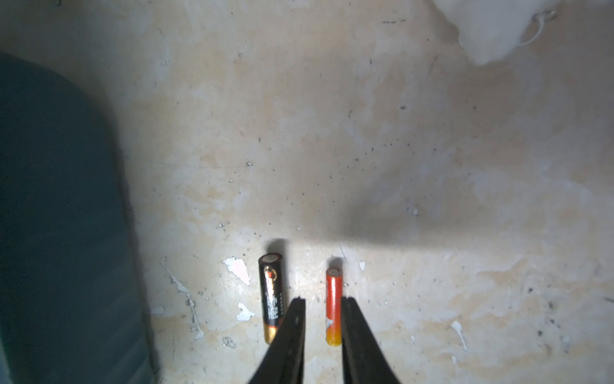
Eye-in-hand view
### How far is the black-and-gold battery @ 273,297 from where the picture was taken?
Somewhere near 122mm.

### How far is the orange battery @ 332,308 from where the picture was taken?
Somewhere near 126mm.

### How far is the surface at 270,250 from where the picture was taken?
Somewhere near 133mm.

